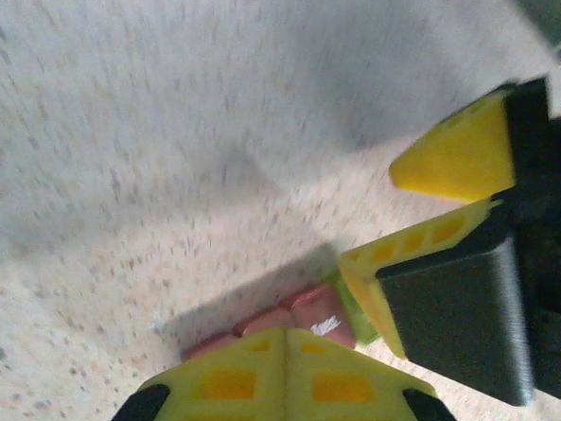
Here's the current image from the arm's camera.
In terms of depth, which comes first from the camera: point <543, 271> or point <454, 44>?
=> point <543, 271>
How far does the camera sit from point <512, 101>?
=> 15.3 cm
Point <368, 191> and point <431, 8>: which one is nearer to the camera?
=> point <368, 191>
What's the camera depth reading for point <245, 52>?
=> 21.7 cm
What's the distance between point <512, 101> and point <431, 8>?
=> 18.0 cm
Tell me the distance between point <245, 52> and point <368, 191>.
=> 11.5 cm
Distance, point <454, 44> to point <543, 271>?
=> 26.6 cm
